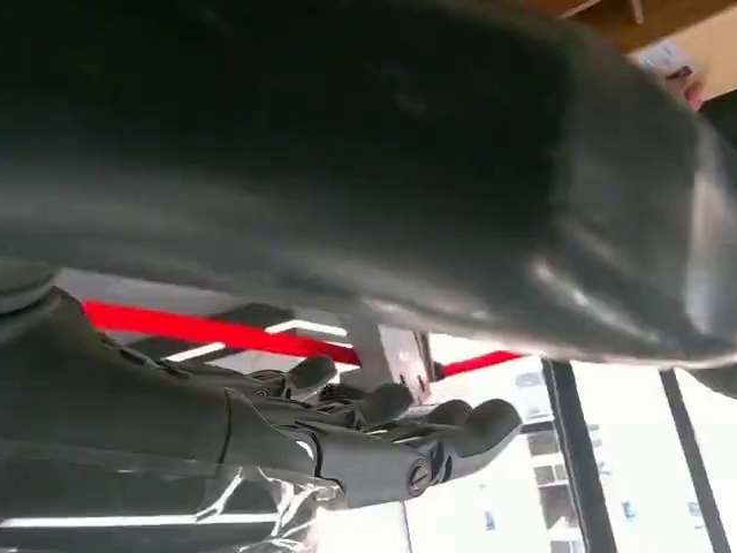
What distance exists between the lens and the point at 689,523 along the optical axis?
2642mm

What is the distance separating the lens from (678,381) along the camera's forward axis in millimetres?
2798

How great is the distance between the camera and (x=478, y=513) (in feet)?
10.785

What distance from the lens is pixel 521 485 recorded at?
3.178m

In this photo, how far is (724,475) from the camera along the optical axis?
259.5 centimetres

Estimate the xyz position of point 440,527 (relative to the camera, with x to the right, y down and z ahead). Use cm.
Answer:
(49.8, 172.9, 339.0)

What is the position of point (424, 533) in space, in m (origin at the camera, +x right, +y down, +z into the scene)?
(0.392, 1.799, 3.436)

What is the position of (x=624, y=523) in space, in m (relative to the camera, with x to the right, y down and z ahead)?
(1.489, 1.437, 2.795)

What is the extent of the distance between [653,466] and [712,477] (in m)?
0.290

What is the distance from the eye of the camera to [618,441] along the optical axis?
114.53 inches

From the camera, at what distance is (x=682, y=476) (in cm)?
271.4

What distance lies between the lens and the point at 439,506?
3.420 metres

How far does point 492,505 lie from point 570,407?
864mm

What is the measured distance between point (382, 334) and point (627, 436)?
2.364 m

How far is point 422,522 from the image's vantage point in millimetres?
3455
